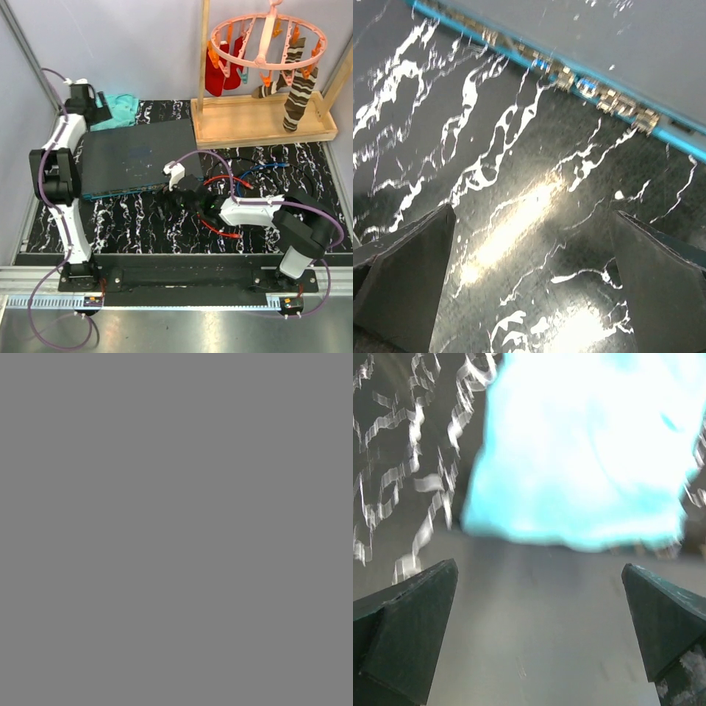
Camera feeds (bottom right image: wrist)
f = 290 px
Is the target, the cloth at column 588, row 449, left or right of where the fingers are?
right
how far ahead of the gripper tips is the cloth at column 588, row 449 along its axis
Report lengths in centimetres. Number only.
13.6
